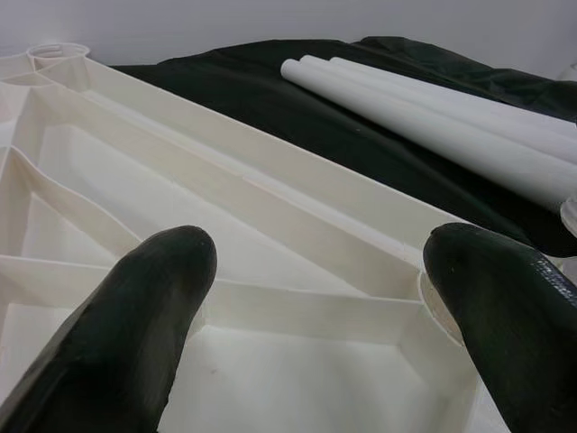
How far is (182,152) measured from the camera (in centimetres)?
25.4

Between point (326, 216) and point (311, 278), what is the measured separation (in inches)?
1.88

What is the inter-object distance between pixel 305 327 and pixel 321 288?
0.113 ft

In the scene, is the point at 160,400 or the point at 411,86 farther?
the point at 411,86

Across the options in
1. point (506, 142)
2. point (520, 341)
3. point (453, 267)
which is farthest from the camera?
point (506, 142)

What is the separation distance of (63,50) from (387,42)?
0.488 m

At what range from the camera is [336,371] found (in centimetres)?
16.2

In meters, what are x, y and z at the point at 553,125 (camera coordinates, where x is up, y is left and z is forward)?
(0.080, -0.231, 0.326)

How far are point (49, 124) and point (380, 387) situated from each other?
0.318 metres

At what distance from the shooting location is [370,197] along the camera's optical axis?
0.231 m

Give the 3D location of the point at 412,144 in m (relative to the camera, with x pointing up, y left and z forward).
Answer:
(0.066, -0.110, 0.340)

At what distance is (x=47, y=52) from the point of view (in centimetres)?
36.5

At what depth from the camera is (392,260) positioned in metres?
0.187

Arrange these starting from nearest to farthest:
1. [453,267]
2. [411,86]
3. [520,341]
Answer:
[520,341], [453,267], [411,86]

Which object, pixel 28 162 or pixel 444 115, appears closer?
pixel 28 162

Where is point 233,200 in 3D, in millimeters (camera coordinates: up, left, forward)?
(10, 39, 239)

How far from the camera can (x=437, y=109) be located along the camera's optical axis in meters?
0.345

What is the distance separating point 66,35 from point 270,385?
429 mm

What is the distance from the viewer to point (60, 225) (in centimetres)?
21.4

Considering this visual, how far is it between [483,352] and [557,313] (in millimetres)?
21

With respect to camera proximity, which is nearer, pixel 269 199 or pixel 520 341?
pixel 520 341

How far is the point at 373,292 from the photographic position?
19.6 centimetres

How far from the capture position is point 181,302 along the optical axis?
0.259 ft
